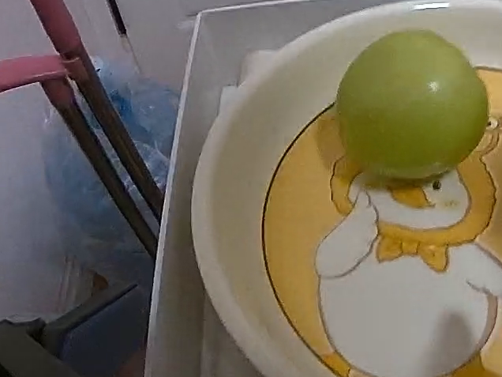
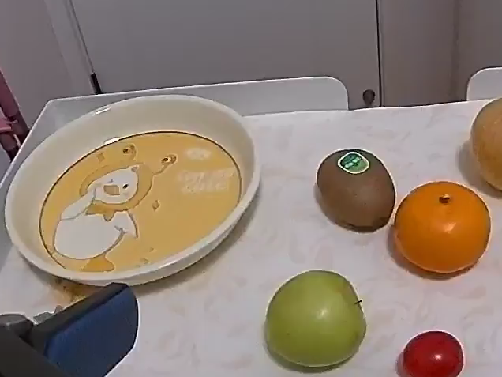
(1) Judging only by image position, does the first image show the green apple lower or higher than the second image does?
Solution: Higher.
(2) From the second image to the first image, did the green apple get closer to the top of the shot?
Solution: Yes.
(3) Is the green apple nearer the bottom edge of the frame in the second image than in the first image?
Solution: Yes.
